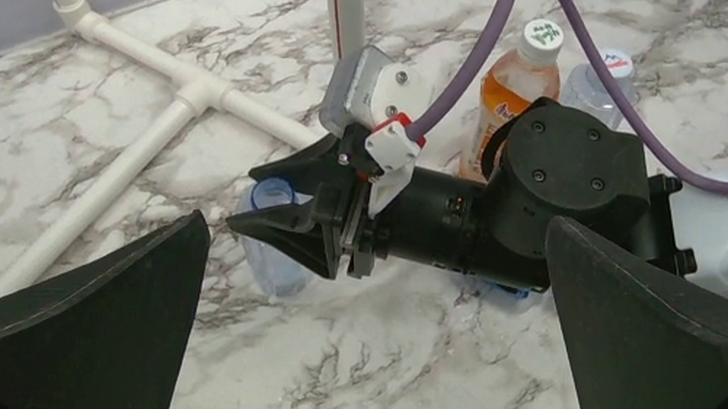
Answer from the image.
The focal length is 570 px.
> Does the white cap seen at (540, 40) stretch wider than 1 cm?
yes
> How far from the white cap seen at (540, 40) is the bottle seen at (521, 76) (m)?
0.035 m
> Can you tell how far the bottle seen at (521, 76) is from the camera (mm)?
430 mm
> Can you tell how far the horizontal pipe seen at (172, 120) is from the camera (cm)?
58.6 cm
